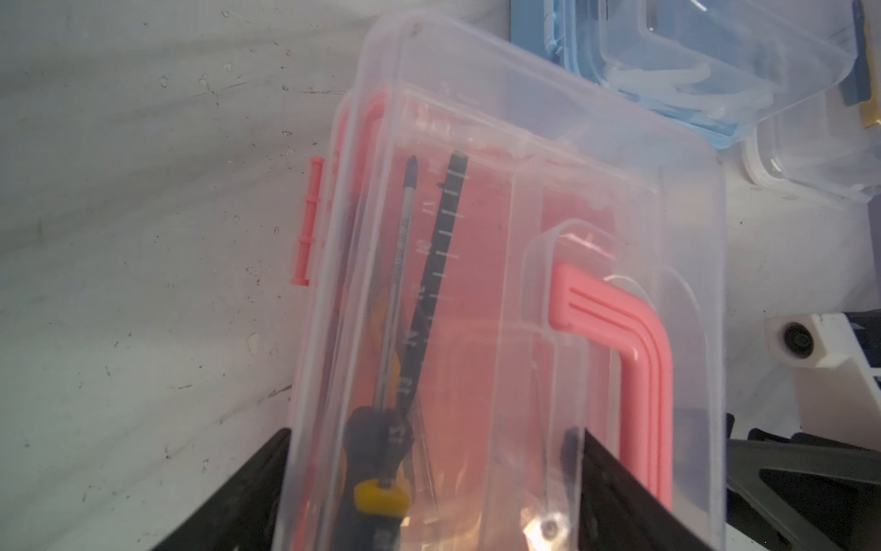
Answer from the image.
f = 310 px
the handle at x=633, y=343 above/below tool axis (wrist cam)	1 inch up.
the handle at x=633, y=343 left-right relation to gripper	Right.
